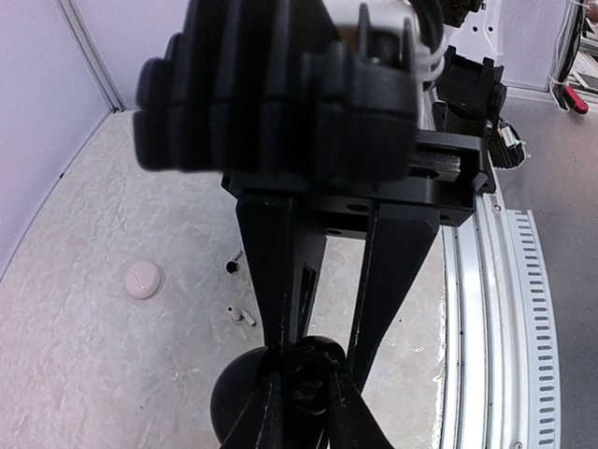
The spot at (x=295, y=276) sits 0.108 m from the camera.
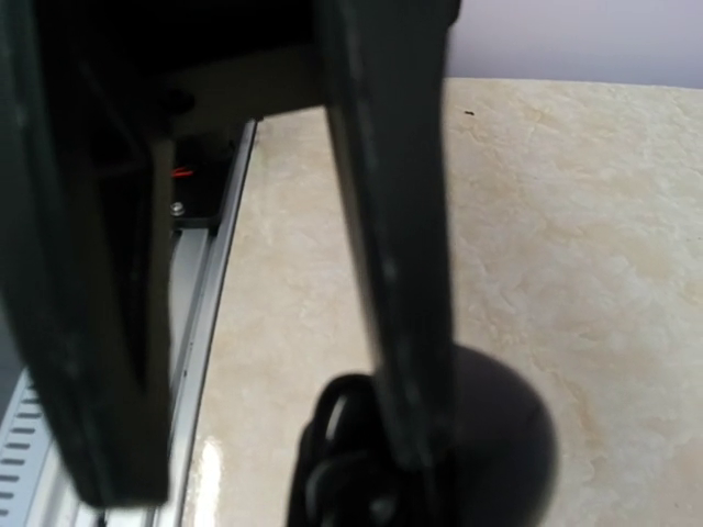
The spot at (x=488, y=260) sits 0.420 m from the camera.
